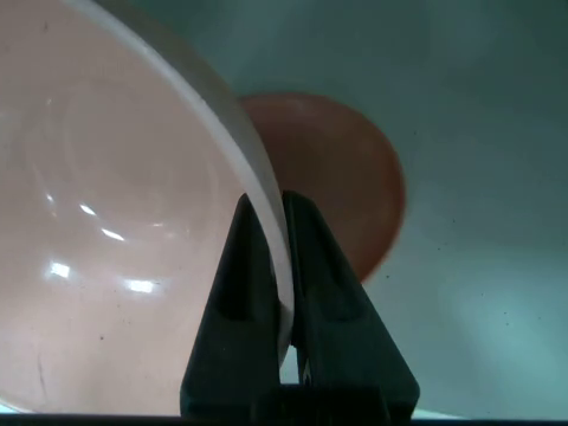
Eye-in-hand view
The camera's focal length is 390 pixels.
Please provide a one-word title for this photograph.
Grasp

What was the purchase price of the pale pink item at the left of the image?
The price cannot be determined from the photograph.

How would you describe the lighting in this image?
Dim, with some bright reflections

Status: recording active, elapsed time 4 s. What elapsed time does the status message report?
The status message reports an elapsed time of 4 s.

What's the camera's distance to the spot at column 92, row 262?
~154 mm

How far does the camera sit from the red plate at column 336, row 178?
~266 mm

